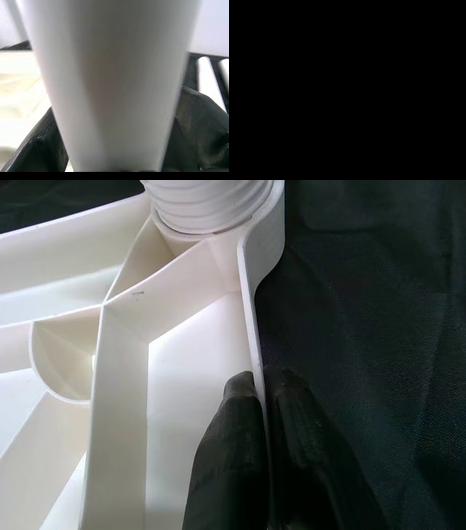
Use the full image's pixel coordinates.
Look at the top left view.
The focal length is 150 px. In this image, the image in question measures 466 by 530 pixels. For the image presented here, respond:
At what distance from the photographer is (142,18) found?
39 millimetres

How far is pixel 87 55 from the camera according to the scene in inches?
1.63

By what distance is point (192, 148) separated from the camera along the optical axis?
0.070 metres

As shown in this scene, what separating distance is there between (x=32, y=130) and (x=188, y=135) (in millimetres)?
73

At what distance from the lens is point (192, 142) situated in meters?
0.070

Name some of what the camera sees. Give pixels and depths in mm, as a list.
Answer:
- leg (110, 82): 47 mm

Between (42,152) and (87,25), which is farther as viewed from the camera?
(42,152)

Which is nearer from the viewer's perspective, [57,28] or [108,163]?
[57,28]

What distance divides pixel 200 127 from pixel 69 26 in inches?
2.63

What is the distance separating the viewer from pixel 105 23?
1.49 inches

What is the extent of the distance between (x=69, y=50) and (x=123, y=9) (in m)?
0.018

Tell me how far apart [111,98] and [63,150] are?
3.8 cm

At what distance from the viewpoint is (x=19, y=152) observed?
55 millimetres

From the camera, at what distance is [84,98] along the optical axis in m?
0.049

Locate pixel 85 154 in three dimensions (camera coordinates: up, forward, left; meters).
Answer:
(-0.030, 0.062, 0.012)

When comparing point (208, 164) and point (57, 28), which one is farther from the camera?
point (208, 164)

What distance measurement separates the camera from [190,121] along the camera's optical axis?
0.071 meters

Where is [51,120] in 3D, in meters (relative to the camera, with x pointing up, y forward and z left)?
(-0.017, 0.065, 0.028)
